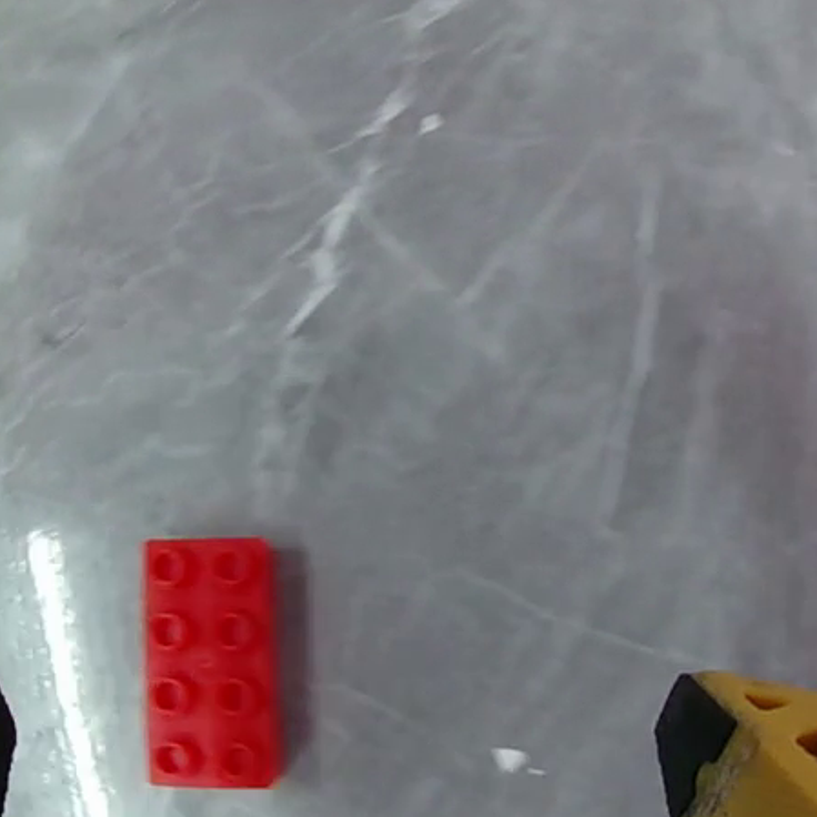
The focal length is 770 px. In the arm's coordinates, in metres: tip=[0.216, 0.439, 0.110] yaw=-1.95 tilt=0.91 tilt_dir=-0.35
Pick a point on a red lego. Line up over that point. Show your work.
Red lego: at (210, 665)
Where the gripper would land: (348, 707)
Gap right in the image ≈ -0.033 m
Gap up in the image ≈ 0.010 m
Image right, in the arm's axes = (cos(yaw), sin(yaw)) = (cos(-1.95), sin(-1.95)) = (-0.370, -0.929)
Image up, in the arm's axes = (-sin(yaw), cos(yaw)) = (0.929, -0.370)
Move = gap right · image right + gap up · image up = -0.033 · (-0.370, -0.929) + 0.010 · (0.929, -0.370) = (0.022, 0.027) m
New position = tip + move = (0.216, 0.439) + (0.022, 0.027) = (0.238, 0.466) m
Distance to move = √(0.022² + 0.027²) = 0.035 m
Lined up to begin with (within 0.02 m)? 0.035 ≥ 0.02, so no
